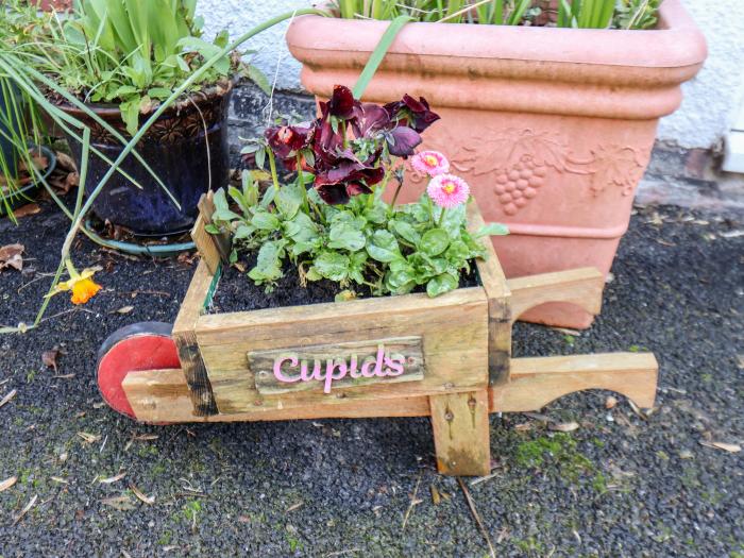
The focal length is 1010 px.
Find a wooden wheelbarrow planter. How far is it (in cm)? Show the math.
Location: (362, 335)
Edge pixels: (99, 360), (652, 356)
Apparent span = sqrt((652 - 99)^2 + (360 - 356)^2) = 553 px
Physical span ≈ 56.0 cm
Depth = focal length * physical span / apparent span = 1010 * 56.0 / 553 = 102.3 cm
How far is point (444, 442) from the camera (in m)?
1.086
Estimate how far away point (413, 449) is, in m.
1.158
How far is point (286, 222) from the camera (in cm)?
106.2
